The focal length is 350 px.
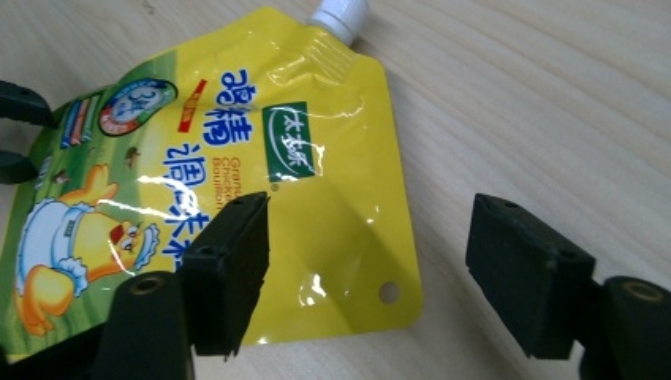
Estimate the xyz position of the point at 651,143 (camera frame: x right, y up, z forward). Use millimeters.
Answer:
(113, 17, 122)

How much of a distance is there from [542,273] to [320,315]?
8.2cm

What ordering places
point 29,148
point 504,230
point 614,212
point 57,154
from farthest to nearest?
point 29,148 → point 57,154 → point 614,212 → point 504,230

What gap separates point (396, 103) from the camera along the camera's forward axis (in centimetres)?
15.6

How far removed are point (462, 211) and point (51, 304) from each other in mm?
178

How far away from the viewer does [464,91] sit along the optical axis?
148 millimetres

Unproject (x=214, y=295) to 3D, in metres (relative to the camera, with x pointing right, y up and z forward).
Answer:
(-0.023, -0.020, 0.066)

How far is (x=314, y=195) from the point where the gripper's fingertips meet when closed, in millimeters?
29

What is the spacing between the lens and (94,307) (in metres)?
0.142

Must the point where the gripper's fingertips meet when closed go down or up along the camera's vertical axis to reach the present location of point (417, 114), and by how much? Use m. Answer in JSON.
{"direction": "up", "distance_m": 0.039}

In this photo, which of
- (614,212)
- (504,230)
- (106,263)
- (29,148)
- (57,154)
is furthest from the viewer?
(29,148)

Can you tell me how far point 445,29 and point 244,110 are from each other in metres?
0.101

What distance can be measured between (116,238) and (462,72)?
0.167 metres

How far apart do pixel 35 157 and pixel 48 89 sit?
71 millimetres

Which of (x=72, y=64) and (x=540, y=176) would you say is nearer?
(x=540, y=176)

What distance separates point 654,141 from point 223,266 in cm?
15.0

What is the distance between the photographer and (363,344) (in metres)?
0.127

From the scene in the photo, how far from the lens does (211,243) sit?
7.0 centimetres

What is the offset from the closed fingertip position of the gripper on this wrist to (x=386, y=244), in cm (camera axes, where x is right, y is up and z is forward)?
(1.1, -1.4, 1.6)

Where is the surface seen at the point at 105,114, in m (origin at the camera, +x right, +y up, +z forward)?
(-0.118, 0.038, 0.175)

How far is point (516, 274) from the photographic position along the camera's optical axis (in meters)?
0.076

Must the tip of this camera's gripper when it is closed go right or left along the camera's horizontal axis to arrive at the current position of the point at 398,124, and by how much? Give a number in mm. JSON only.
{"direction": "right", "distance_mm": 19}

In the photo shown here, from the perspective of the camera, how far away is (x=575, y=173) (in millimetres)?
126

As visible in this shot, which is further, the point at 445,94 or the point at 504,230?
the point at 445,94

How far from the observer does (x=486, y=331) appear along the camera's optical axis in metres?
0.118

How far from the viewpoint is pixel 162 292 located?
0.203 feet
